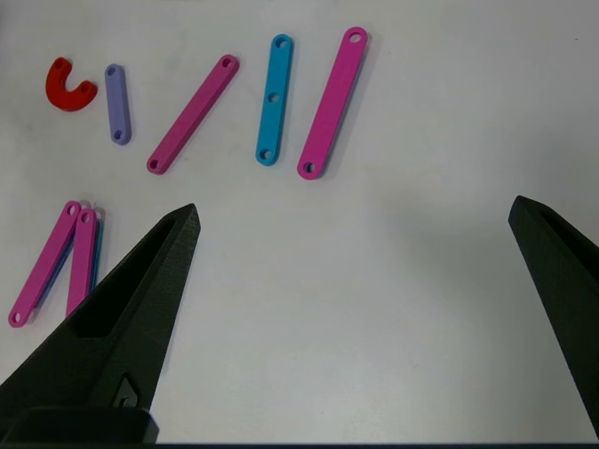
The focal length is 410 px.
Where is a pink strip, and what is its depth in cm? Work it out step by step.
Location: (224, 69)
Edges: (152, 172), (234, 57)
Size in pixels = sqrt((234 - 152)^2 + (172 - 57)^2) = 141 px
Real size ≈ 12.7 cm
Depth = focal length * real size / size in pixels = 410 * 12.7 / 141 = 36.9 cm
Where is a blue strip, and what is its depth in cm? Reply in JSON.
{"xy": [269, 141], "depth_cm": 33.7}
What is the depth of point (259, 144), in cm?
33.9
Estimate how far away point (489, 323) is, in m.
0.272
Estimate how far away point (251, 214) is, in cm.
33.8
